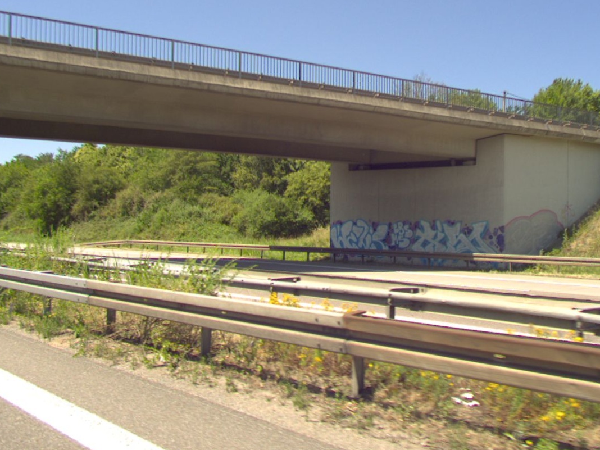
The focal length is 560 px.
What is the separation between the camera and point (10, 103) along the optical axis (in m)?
18.9

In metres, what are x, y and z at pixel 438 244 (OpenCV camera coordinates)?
(7.27, 0.96, 29.00)

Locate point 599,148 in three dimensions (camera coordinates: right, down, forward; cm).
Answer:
(1612, -403, 2936)

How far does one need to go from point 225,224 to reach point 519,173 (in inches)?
1173

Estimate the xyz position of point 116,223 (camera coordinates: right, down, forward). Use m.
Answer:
(-18.24, -0.17, 56.84)

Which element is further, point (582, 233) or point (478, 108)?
point (582, 233)

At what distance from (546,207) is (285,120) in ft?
46.6

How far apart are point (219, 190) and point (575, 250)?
40.1 metres

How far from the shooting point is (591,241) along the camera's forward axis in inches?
1010

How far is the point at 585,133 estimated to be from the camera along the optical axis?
1096 inches

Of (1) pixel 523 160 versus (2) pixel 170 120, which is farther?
(1) pixel 523 160

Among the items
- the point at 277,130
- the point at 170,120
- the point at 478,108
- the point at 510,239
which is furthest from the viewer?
the point at 510,239

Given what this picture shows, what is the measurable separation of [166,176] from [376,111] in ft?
121

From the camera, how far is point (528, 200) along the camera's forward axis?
2720cm

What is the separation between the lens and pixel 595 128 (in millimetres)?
28484

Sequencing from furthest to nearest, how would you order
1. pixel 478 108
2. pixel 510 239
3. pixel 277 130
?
pixel 510 239 > pixel 478 108 > pixel 277 130

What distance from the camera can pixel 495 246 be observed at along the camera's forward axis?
26756 millimetres

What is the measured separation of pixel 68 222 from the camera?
63.4 meters

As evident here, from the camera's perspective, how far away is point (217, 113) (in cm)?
2194

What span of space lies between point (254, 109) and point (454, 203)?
12093mm

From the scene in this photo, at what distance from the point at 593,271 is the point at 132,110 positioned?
19178 mm

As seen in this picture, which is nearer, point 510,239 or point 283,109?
point 283,109

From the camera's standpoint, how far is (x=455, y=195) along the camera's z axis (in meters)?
28.3
